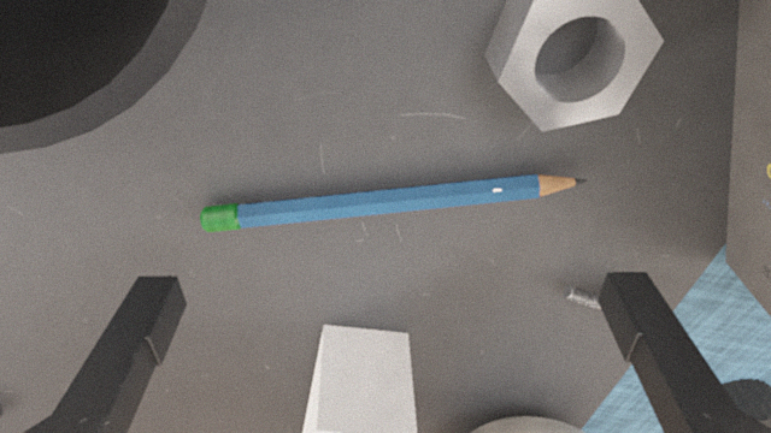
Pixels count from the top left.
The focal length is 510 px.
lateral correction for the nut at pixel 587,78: right
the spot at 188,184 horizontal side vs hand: left
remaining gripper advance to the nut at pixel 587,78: 33 mm
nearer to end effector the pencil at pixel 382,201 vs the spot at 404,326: the pencil at pixel 382,201
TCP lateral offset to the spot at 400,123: right 3 mm
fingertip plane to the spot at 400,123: 40 mm
